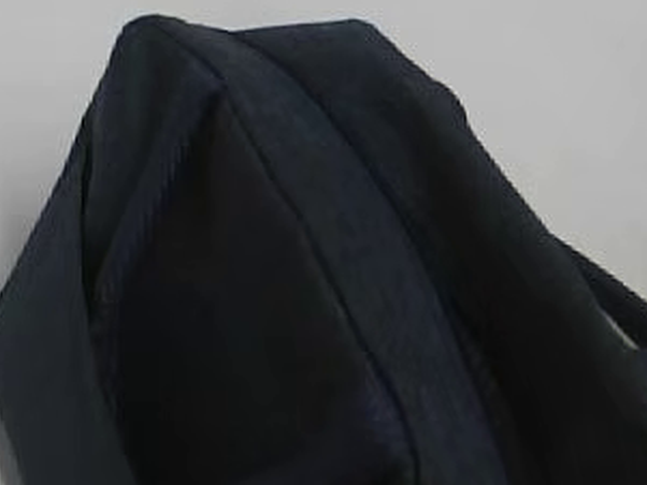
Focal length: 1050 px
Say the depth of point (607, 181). 56.1 centimeters
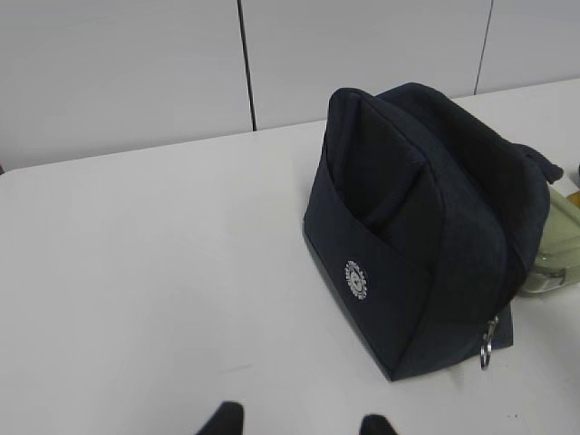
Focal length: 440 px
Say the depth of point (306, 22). 53.8 centimeters
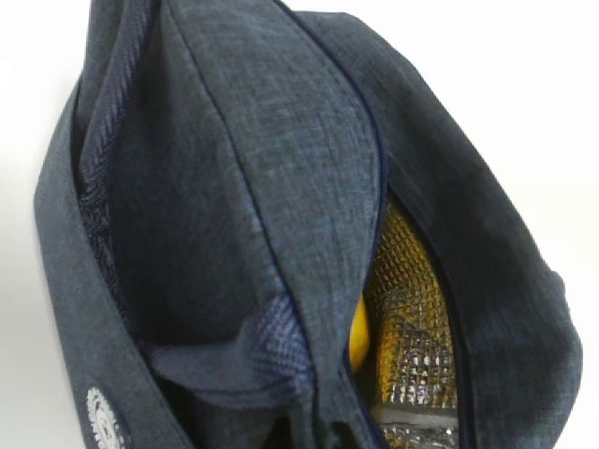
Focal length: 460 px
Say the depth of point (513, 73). 46.5 centimeters
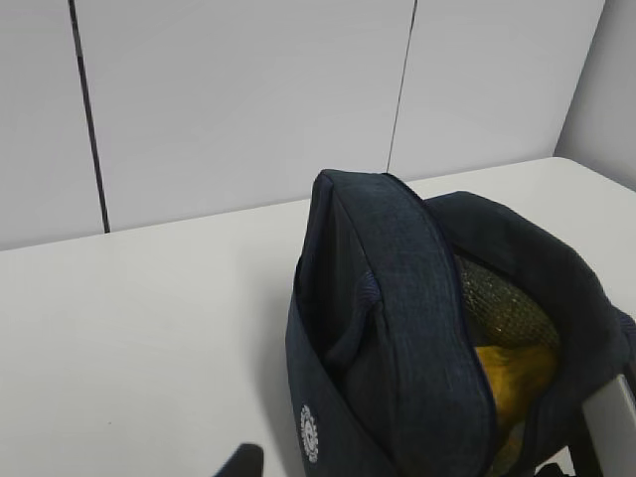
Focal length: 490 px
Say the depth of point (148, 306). 45.8 centimeters
